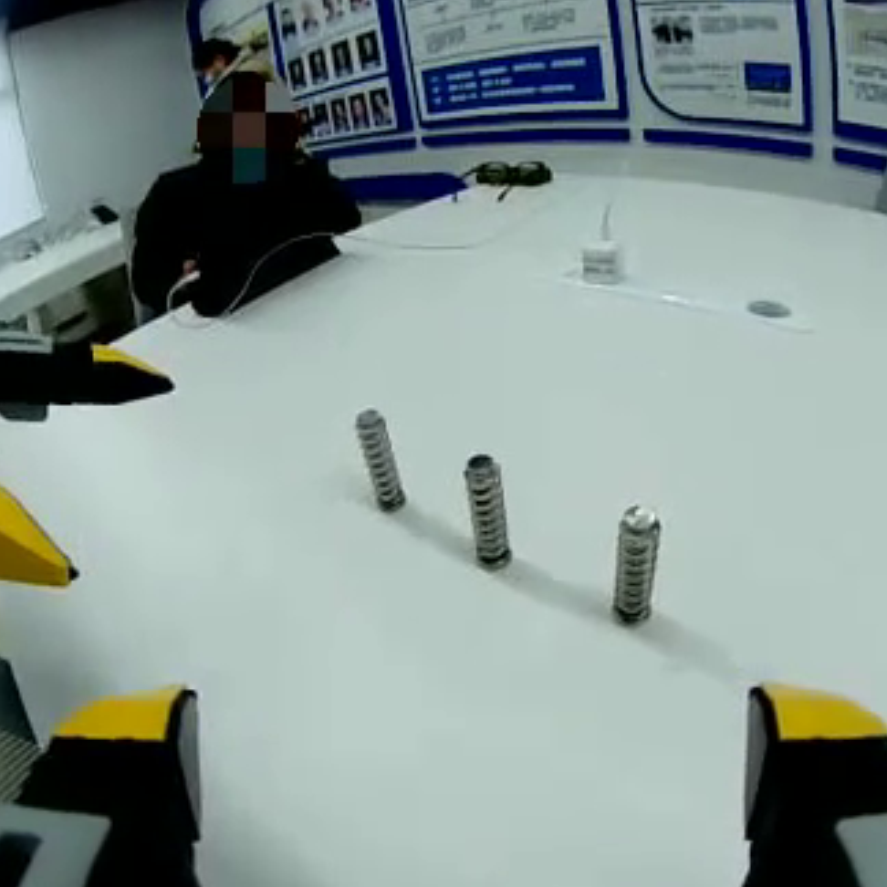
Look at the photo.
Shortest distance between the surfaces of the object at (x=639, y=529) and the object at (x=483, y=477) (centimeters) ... 6
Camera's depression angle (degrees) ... 34
